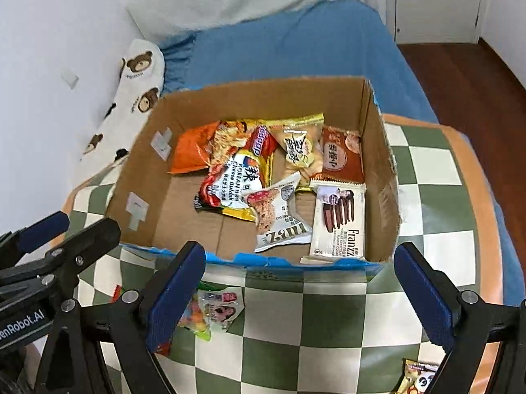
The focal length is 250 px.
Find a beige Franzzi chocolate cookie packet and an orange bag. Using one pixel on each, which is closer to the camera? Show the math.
Beige Franzzi chocolate cookie packet: pixel (279, 224), depth ≈ 28.7 cm
Orange bag: pixel (193, 150), depth ≈ 35.2 cm
Depths: 28.7 < 35.2
Answer: beige Franzzi chocolate cookie packet
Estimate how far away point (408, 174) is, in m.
0.333
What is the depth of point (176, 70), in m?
1.150
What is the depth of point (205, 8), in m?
1.172
